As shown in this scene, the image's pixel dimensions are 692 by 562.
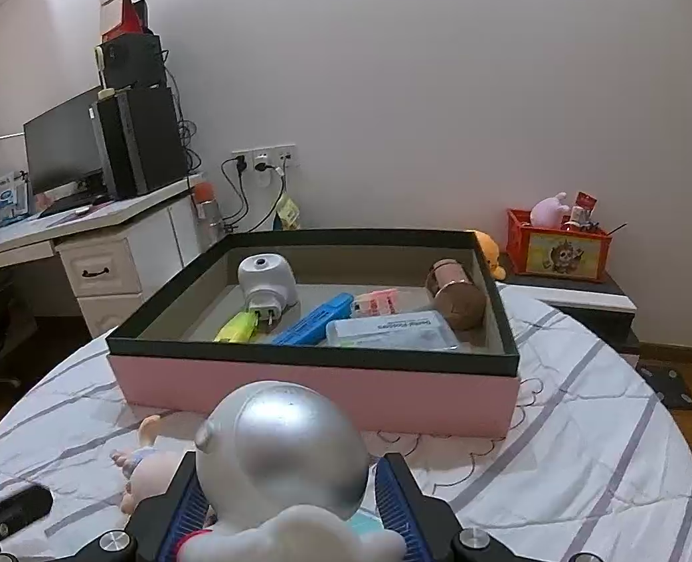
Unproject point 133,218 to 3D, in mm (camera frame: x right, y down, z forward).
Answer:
(-633, -215, 1126)

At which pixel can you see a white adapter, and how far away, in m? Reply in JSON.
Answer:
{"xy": [266, 283], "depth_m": 0.365}

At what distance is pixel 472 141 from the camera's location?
4.259 feet

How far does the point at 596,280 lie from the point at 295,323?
1208 mm

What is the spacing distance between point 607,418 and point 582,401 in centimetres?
2.4

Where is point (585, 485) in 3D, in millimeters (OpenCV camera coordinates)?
(143, 107, 185)

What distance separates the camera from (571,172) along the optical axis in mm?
1264

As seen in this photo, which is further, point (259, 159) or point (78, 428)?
point (259, 159)

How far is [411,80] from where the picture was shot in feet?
4.105

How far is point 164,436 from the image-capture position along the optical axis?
0.243 meters

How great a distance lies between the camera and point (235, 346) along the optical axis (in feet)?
0.790

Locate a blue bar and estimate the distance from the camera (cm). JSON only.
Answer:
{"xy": [313, 319], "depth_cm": 34.5}

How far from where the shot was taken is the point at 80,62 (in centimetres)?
135.0

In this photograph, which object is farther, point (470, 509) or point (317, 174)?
point (317, 174)

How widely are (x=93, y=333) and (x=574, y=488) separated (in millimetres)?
1428

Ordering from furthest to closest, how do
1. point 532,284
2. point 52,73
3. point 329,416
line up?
point 52,73 > point 532,284 > point 329,416

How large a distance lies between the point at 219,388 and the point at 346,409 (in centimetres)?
8.6

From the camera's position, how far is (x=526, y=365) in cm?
29.5

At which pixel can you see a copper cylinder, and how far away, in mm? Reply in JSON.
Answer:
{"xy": [458, 299], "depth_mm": 331}

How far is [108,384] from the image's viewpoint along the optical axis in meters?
0.300
